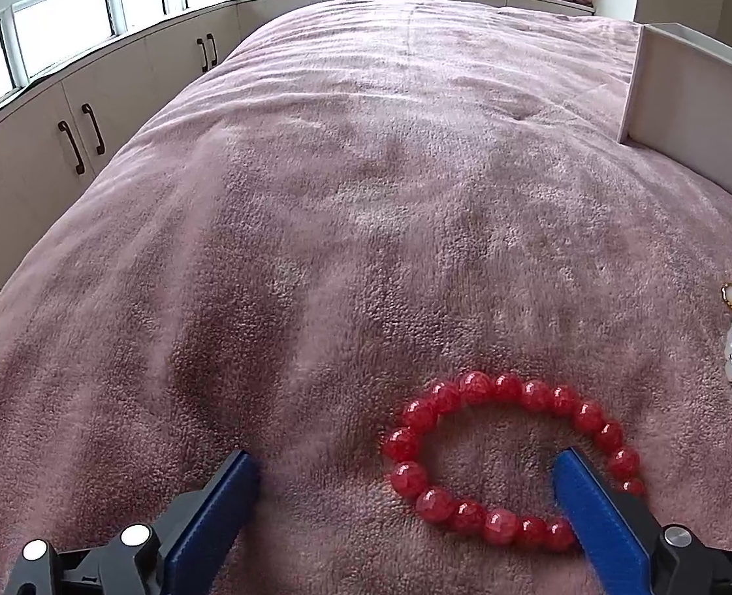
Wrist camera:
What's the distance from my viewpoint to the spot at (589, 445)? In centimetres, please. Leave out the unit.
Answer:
9.9
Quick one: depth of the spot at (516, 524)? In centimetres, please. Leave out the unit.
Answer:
8.3
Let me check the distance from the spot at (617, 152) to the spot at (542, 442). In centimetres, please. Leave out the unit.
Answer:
21.6
